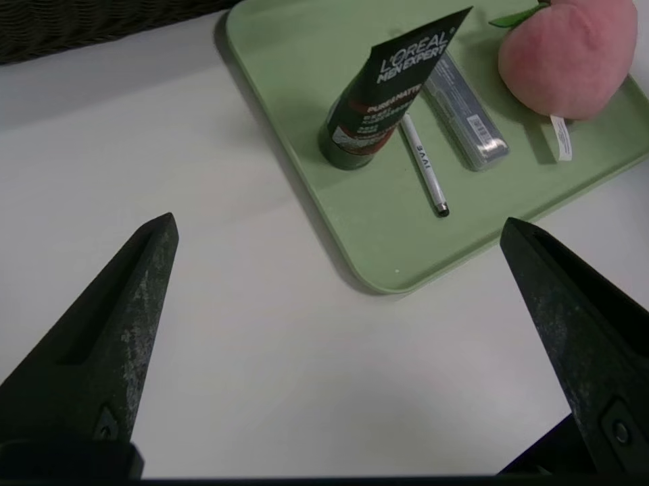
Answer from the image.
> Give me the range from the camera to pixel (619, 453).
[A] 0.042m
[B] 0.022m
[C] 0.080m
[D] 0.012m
C
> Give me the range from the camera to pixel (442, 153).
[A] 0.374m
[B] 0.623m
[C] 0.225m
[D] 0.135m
A
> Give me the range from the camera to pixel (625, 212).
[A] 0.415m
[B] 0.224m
A
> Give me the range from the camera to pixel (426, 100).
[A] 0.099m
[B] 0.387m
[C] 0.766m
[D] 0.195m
B
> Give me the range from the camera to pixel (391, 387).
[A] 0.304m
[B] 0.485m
A
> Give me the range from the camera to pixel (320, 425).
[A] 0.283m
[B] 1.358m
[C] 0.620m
A
